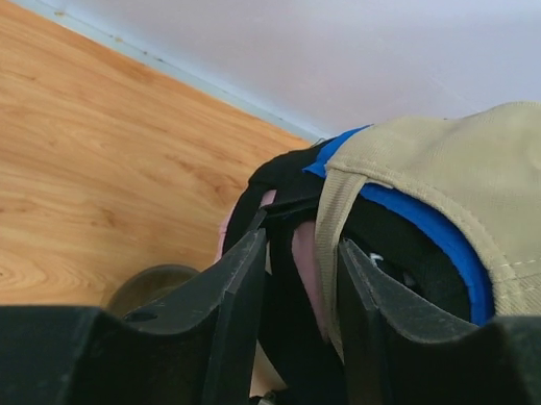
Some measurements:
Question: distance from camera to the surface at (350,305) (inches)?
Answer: Roughly 4.0 in from the viewpoint.

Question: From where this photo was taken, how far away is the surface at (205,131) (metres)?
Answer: 0.646 m.

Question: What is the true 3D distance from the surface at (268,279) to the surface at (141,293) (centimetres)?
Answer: About 39.8 cm apart.

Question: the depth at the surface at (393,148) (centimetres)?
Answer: I'd estimate 15.4 cm.

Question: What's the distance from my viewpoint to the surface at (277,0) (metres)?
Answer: Approximately 0.521 m.

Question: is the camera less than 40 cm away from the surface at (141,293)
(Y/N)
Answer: N

